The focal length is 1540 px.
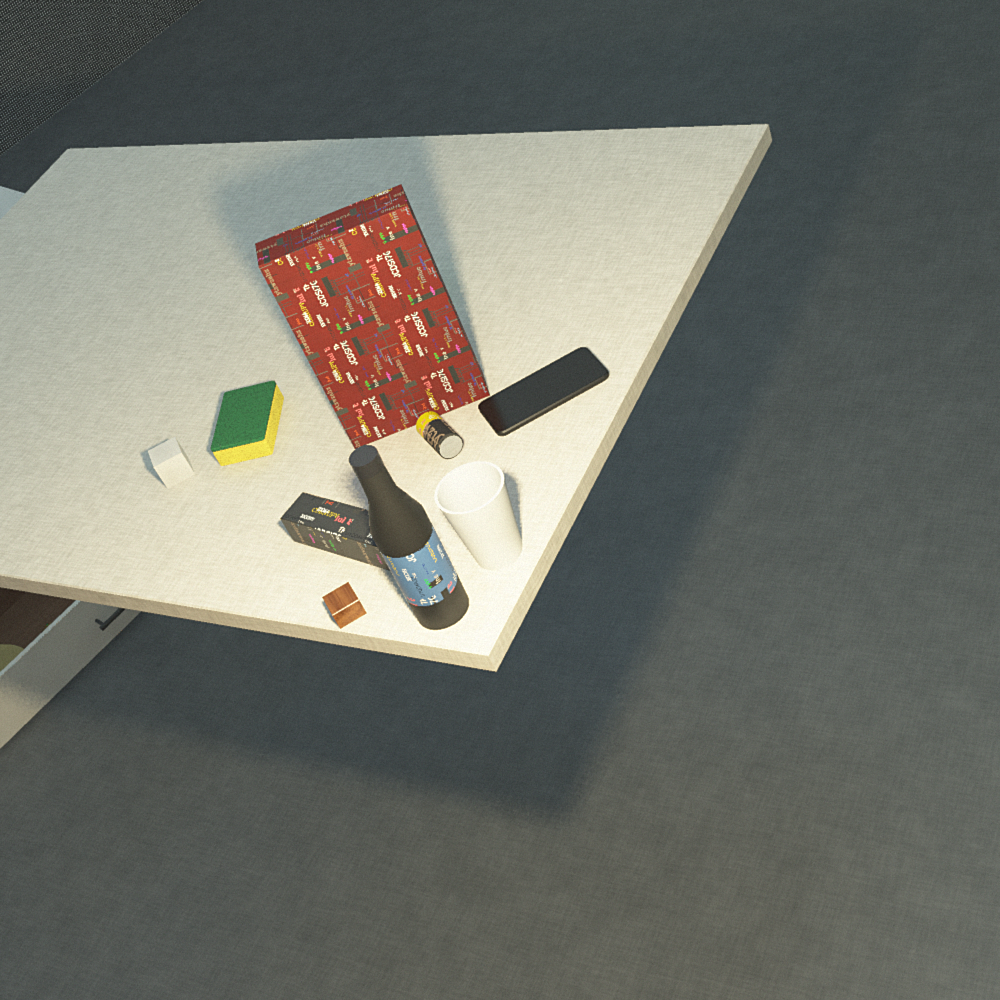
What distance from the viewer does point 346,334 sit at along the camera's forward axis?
69.99 inches

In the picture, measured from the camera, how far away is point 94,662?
309.7cm

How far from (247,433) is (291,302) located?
24.9 cm

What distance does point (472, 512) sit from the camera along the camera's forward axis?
5.195 ft

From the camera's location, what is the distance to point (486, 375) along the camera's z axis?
6.253 feet

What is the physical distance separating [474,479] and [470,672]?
1152 millimetres

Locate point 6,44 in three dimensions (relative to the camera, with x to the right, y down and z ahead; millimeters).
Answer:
(-1573, -1452, 4906)

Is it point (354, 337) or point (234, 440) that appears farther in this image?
point (234, 440)

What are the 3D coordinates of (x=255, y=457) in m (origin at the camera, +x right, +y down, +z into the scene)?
(-0.307, -0.053, 1.934)

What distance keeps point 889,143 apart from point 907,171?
0.128 m

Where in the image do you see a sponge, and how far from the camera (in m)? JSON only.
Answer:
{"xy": [247, 423], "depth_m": 1.941}

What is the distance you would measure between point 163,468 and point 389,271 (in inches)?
16.48

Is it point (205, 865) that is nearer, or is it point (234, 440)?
point (234, 440)

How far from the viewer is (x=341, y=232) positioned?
5.555ft

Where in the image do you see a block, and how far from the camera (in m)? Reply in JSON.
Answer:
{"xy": [344, 605], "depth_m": 1.660}

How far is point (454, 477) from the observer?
1.641 metres

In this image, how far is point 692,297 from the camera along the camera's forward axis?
10.862 feet

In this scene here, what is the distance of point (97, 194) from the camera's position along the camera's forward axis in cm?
260.4

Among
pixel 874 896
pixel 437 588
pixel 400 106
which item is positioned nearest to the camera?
pixel 437 588
